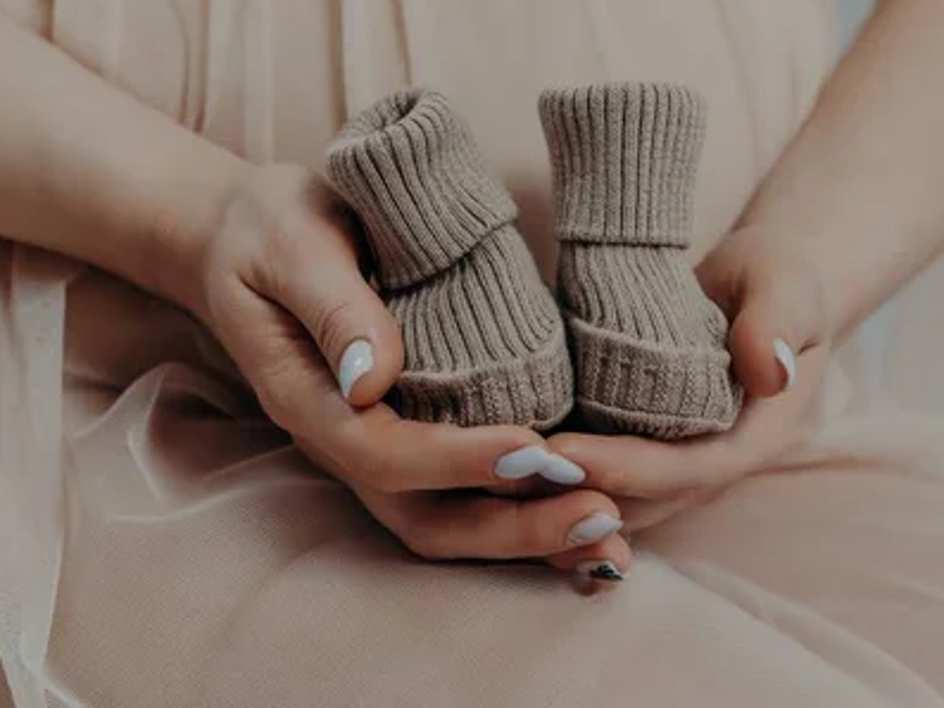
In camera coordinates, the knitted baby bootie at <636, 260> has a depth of 28.5 inches.
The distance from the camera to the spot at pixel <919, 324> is 41.2 inches.
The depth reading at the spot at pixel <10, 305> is 31.2 inches.
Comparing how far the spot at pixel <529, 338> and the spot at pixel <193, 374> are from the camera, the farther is the spot at pixel <193, 374>.
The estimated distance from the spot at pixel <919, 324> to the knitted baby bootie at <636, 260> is 13.5 inches.
